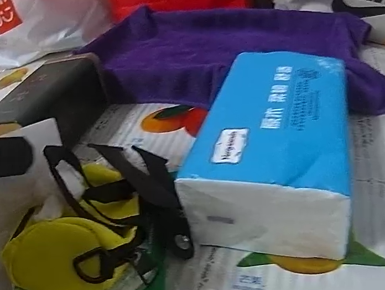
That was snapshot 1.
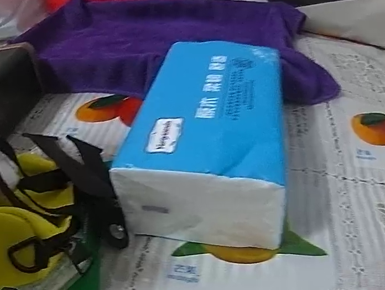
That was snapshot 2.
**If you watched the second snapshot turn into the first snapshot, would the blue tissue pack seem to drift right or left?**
right

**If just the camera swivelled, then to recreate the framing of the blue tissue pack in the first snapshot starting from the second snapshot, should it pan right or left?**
left

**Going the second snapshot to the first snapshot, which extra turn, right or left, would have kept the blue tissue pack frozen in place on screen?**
right

